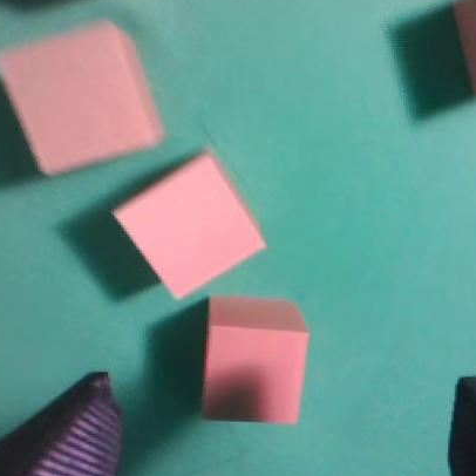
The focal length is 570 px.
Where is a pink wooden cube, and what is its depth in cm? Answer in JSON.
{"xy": [258, 338], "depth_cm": 18.0}
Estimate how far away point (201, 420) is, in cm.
21.8
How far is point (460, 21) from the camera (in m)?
0.188
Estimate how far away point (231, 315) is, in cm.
18.8
